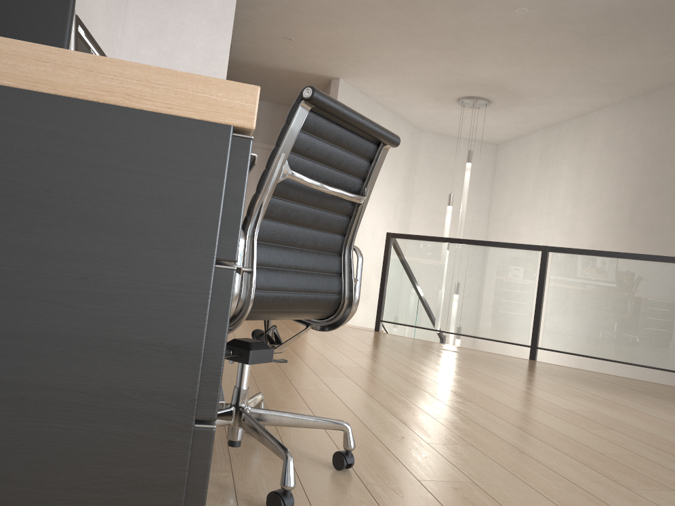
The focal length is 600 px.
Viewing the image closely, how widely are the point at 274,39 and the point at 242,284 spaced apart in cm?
493

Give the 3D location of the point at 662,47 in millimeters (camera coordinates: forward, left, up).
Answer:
(4890, -2648, 1679)

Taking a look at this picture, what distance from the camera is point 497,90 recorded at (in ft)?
21.3

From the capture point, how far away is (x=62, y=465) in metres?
0.53

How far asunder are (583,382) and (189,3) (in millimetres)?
3579

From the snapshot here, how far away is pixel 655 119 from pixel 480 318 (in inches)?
103

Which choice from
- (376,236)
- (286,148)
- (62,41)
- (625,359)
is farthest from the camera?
(376,236)

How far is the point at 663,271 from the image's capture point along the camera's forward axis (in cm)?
476

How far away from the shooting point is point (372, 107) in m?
7.42

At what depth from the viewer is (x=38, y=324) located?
0.53 m

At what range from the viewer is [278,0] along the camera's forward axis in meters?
4.92

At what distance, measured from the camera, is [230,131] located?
0.56m

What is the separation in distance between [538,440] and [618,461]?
295 mm

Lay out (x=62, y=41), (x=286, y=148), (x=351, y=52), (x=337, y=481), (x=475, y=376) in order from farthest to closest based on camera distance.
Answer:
(x=351, y=52) → (x=475, y=376) → (x=337, y=481) → (x=286, y=148) → (x=62, y=41)

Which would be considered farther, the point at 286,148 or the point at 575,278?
the point at 575,278

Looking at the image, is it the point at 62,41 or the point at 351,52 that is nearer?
the point at 62,41

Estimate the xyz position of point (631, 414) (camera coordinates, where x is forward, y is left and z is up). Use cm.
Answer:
(322, -157, -87)

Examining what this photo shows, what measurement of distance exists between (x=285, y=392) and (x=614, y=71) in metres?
4.59

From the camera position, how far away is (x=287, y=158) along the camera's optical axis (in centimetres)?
142

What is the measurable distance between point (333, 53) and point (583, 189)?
320cm

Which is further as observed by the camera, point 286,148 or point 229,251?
point 286,148

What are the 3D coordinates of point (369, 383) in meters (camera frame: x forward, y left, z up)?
(3.19, -0.17, -0.69)

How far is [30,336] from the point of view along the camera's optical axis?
526 millimetres
